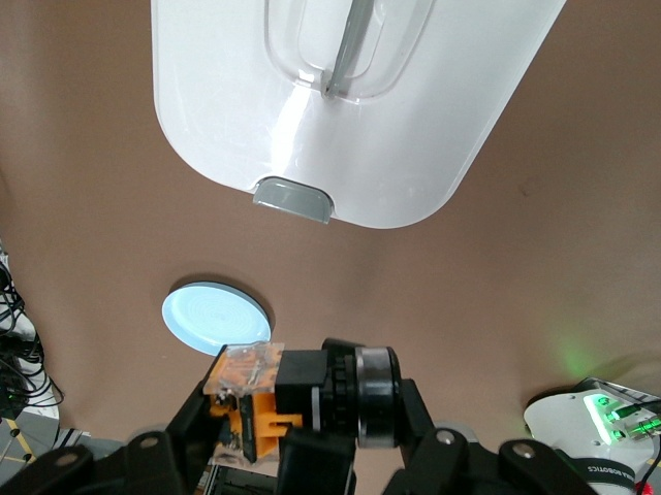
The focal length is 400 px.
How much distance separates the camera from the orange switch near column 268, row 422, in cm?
12.7
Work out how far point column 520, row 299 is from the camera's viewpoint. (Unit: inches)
23.1
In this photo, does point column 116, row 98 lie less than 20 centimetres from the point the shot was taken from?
No.
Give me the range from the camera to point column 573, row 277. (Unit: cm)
54.9
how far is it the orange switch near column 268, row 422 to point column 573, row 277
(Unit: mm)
551
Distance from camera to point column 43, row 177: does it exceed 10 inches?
Yes.
